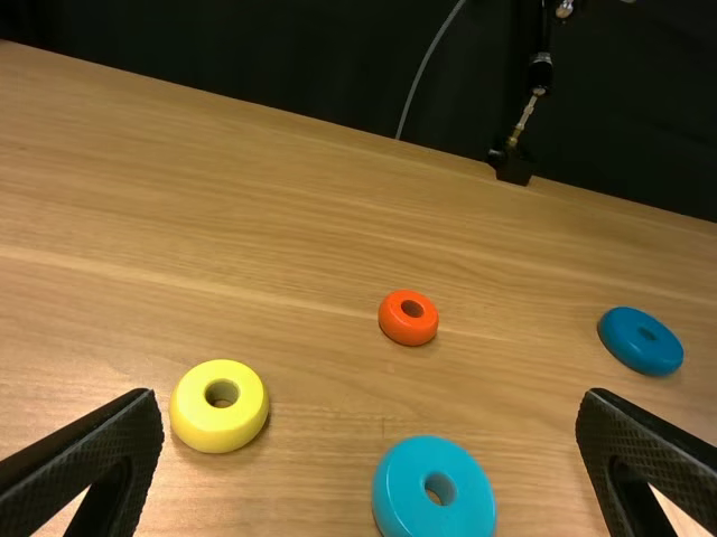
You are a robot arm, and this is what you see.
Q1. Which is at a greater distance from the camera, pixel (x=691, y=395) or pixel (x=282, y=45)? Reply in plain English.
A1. From the camera's viewpoint, the farther of pixel (x=691, y=395) and pixel (x=282, y=45) is pixel (x=282, y=45).

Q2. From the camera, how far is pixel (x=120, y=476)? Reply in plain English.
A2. The photo places pixel (x=120, y=476) at a depth of 0.068 m.

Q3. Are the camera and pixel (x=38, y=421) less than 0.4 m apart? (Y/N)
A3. Y

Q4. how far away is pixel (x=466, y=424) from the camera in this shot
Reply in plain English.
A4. From the viewpoint of this photo, pixel (x=466, y=424) is 0.270 m away.

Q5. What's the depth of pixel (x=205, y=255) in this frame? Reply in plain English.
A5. Pixel (x=205, y=255) appears at a camera distance of 0.325 m.

